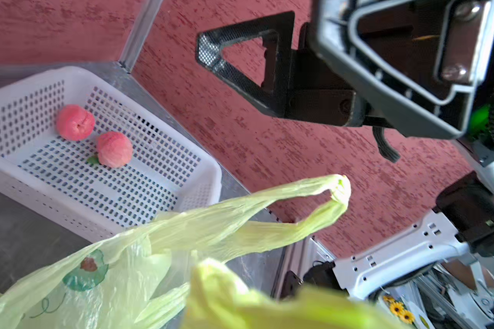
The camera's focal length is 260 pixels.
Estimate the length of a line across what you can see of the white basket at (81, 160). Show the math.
Actual size ≈ 24.7 cm
Endpoints: (45, 216), (125, 95)
Size in the image = sqrt((125 - 45)^2 + (216 - 95)^2) = 145 px
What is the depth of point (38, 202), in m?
0.365
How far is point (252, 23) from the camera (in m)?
0.154
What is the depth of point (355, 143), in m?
0.697
